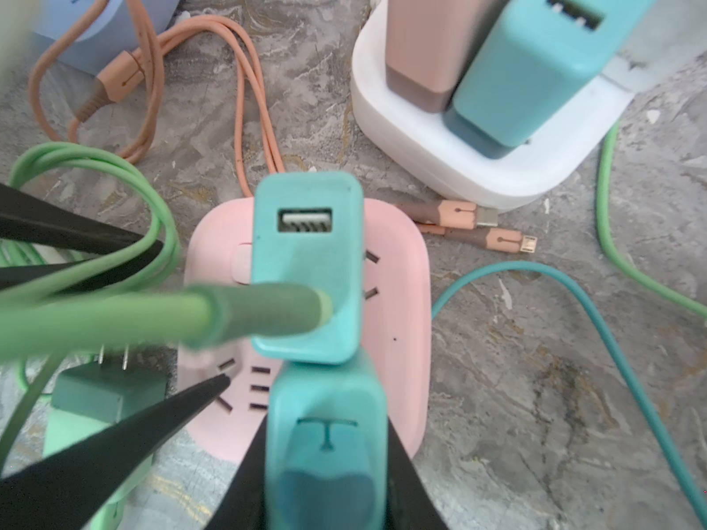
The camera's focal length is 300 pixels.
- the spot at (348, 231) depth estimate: 64 mm
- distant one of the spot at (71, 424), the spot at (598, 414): the spot at (598, 414)
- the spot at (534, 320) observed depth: 143 mm
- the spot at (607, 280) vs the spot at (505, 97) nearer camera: the spot at (505, 97)
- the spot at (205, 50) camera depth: 153 mm
